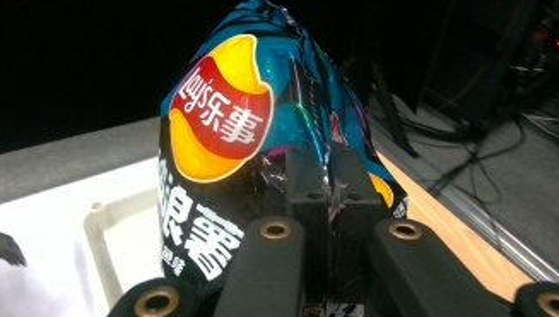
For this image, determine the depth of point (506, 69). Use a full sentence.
Point (506, 69) is at a depth of 134.9cm.
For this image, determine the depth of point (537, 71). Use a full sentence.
Point (537, 71) is at a depth of 157.0cm.
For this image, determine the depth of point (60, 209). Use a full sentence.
Point (60, 209) is at a depth of 46.2cm.
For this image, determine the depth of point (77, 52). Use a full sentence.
Point (77, 52) is at a depth of 98.8cm.
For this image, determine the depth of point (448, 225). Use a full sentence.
Point (448, 225) is at a depth of 48.9cm.
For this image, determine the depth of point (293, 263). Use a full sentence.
Point (293, 263) is at a depth of 6.2cm.
